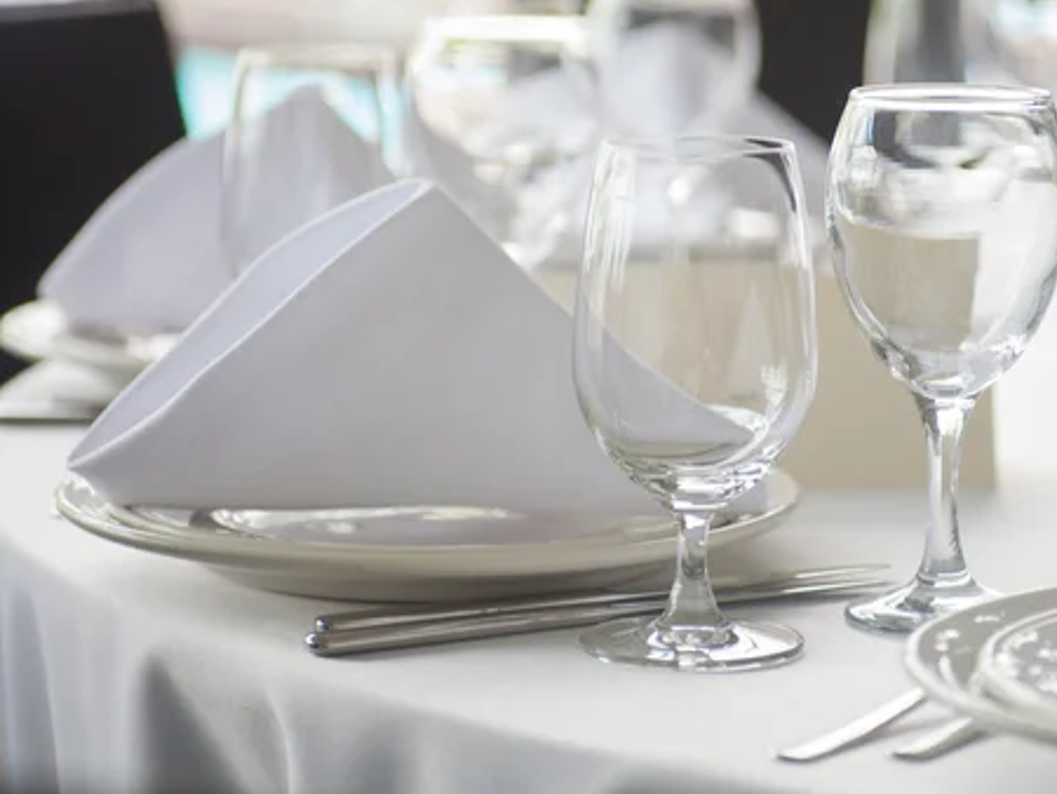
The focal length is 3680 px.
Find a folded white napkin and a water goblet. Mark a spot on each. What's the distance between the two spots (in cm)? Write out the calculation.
Folded white napkin: pixel (376, 384), depth ≈ 131.1 cm
Water goblet: pixel (945, 273), depth ≈ 124.9 cm
Offset across the image ≈ 20.2 cm
Depth offset = 131.1 − 124.9 = 6.2 cm
Distance = √(offset across the image² + depth offset²) = √(20.2² + 6.2²) = 21.1 cm
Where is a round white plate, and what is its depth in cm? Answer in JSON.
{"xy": [421, 550], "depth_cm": 125.7}
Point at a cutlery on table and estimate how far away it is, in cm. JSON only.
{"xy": [548, 618], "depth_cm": 126.3}
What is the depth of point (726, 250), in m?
1.180
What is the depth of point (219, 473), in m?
1.300
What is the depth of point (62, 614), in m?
1.346
